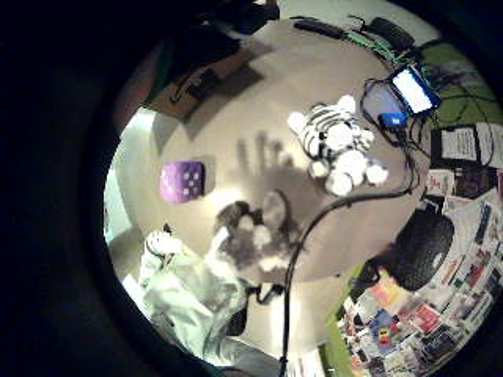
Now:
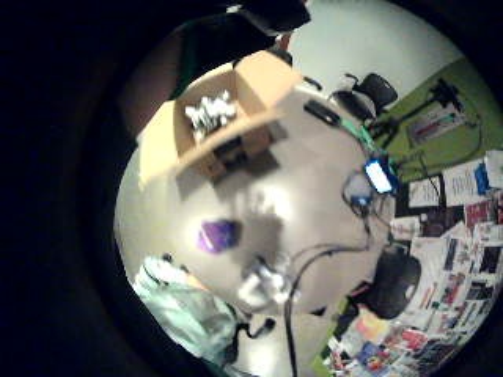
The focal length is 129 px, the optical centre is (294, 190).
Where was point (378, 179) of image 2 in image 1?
[411, 95]
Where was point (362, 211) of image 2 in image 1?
[397, 135]
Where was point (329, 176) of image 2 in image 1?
[341, 85]
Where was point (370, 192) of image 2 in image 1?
[403, 111]
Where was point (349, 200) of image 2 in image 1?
[376, 119]
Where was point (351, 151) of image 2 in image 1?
[366, 62]
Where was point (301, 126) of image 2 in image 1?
[291, 41]
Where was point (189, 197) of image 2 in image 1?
[162, 148]
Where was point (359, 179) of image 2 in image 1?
[385, 95]
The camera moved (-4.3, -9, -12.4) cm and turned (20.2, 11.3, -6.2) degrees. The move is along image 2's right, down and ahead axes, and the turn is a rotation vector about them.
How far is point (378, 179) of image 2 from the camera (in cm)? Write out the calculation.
Same point in image 1: (411, 95)
Lens distortion: too large to triangulate
Depth ≈ 41.0 cm
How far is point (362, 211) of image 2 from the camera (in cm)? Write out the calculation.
Same point in image 1: (397, 135)
Lens distortion: too large to triangulate
Depth ≈ 42.4 cm
